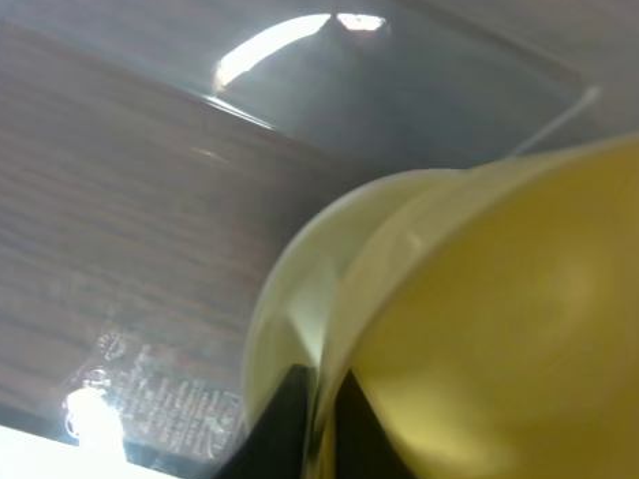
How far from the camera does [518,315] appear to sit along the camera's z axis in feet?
0.447

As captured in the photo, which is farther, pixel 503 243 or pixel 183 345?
pixel 183 345

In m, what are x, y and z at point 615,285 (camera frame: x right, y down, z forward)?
(0.089, 0.014, 0.134)

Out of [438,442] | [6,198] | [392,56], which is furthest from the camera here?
[392,56]

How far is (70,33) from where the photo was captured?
179mm

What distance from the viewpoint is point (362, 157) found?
19.5 cm

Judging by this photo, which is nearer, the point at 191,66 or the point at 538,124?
the point at 191,66

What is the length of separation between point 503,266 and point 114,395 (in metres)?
0.149

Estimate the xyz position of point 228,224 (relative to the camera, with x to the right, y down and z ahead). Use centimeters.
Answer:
(-3.7, -0.6, 18.3)

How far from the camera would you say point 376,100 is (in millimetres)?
200

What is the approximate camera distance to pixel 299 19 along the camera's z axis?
0.197 m

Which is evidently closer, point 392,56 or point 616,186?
point 616,186

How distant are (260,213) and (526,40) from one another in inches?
6.26

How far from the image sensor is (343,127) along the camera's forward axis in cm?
19.5

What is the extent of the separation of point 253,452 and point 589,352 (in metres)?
0.117

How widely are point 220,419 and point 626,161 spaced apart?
0.164 m

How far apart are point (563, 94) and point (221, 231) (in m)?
0.179

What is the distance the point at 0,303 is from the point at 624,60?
30.9 centimetres

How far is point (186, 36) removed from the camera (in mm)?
187

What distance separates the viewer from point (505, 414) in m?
0.132

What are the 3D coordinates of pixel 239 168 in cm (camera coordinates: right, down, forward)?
(-3.3, -3.0, 18.4)

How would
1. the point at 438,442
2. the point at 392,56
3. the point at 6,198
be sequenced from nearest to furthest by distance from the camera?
the point at 438,442 → the point at 6,198 → the point at 392,56

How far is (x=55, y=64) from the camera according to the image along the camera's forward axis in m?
0.178
